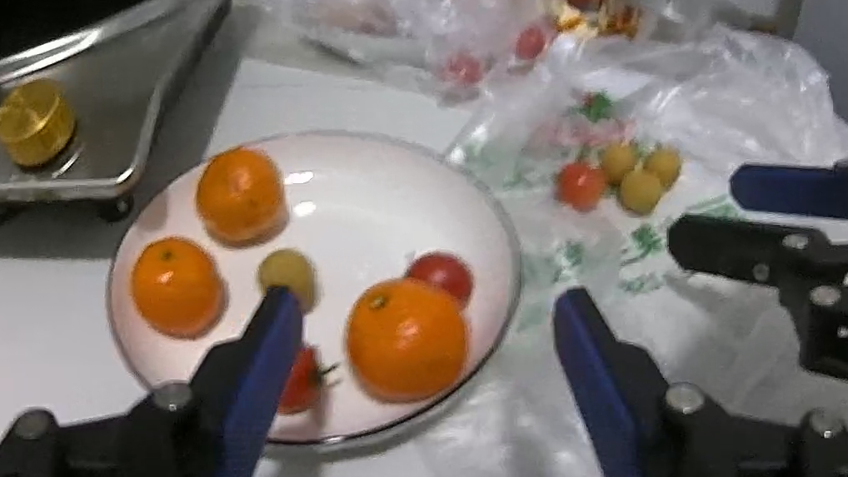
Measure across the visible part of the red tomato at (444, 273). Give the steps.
True size ≈ 2.7 cm
Opposite edges: (416, 258), (473, 289)
Size in the image = √((473 − 416)² + (289 − 258)²) = 65 px
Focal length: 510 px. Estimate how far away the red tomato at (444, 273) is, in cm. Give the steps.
Depth = focal length × true size / size in the image = 510 × 2.7 / 65 = 21.2 cm
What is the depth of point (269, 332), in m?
0.10
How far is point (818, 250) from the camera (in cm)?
9.9
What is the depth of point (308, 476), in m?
0.16
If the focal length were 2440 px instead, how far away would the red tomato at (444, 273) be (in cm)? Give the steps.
Depth = focal length × true size / size in the image = 2440 × 2.7 / 65 = 101.4 cm
